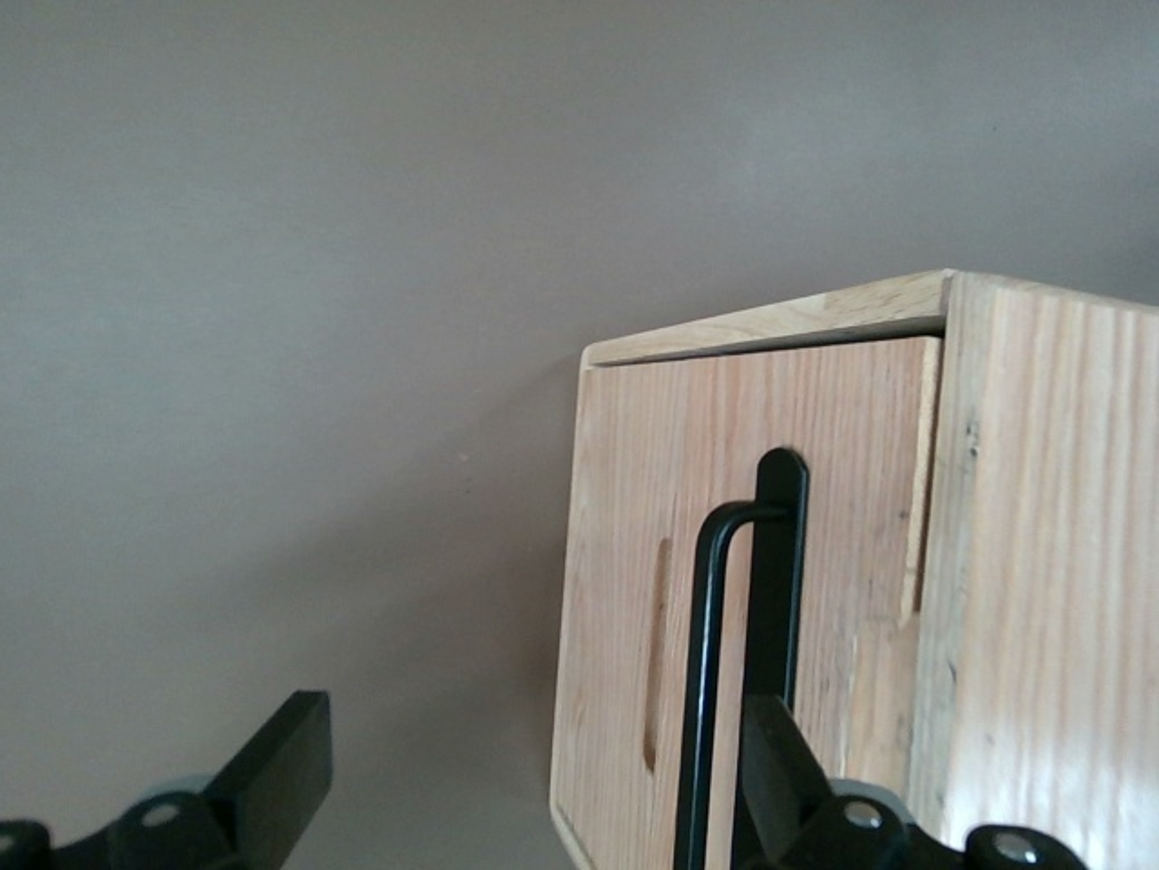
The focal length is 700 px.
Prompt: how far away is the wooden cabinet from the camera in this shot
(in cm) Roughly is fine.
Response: 19 cm

